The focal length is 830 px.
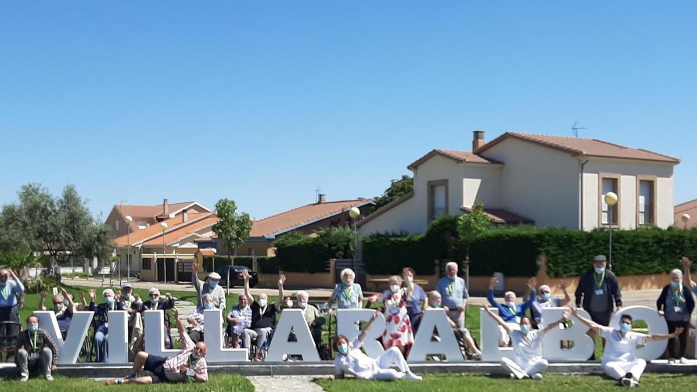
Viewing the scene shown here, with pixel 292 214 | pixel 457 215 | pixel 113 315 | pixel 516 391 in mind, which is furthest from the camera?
pixel 292 214

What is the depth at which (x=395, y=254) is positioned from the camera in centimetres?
3775

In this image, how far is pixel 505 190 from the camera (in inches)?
1556

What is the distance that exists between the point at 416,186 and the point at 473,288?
8.89 meters

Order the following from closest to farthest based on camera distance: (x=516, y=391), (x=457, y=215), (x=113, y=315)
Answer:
(x=516, y=391) < (x=113, y=315) < (x=457, y=215)

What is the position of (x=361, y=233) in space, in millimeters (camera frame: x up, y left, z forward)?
(-2014, -697, 44469)

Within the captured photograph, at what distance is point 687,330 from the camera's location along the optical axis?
1275 centimetres

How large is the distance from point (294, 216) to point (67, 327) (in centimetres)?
4206

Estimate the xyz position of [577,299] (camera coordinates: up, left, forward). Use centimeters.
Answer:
(-166, -366, 1333)

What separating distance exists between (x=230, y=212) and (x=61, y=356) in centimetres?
2891

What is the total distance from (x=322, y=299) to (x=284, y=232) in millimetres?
33078

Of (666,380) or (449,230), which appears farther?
(449,230)

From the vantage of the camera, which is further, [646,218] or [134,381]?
[646,218]

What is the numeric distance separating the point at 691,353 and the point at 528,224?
82.6 ft

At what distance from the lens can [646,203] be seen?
38531mm

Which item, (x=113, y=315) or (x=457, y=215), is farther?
(x=457, y=215)

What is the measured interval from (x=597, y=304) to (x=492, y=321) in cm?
179

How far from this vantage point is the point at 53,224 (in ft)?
141

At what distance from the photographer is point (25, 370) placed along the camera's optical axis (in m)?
11.9

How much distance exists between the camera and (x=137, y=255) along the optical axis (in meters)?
68.9

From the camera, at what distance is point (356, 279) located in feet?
133

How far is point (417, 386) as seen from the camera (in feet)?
36.0

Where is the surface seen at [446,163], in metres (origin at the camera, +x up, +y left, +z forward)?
(1.55, -4.68, 39.59)
